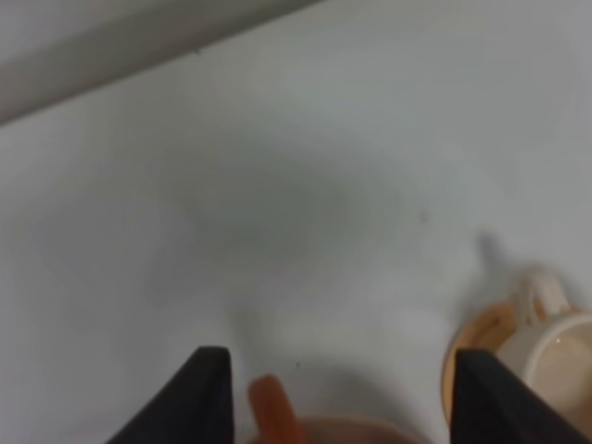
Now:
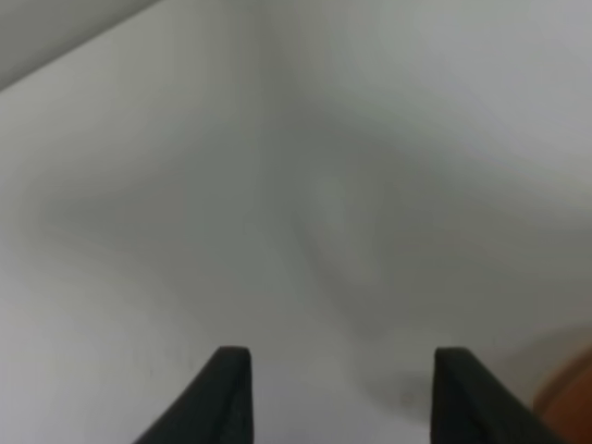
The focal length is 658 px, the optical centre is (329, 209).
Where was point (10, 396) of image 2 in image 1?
out of view
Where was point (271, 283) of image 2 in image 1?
[21, 395]
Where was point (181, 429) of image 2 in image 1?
on the gripper
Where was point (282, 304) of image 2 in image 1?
[28, 413]
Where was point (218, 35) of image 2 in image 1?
[6, 184]
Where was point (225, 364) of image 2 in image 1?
on the gripper
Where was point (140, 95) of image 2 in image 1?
out of view
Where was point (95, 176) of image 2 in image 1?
out of view
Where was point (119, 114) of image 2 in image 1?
out of view
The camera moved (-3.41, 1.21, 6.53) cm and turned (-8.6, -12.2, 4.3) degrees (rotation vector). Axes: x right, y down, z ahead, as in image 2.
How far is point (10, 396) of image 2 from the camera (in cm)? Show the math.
Match in image 1: out of view, so can't triangulate
Depth by eye ≈ 18.9 cm
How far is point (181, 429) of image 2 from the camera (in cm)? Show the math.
Match in image 1: it moves with the camera, so can't triangulate
Depth by eye ≈ 9.1 cm
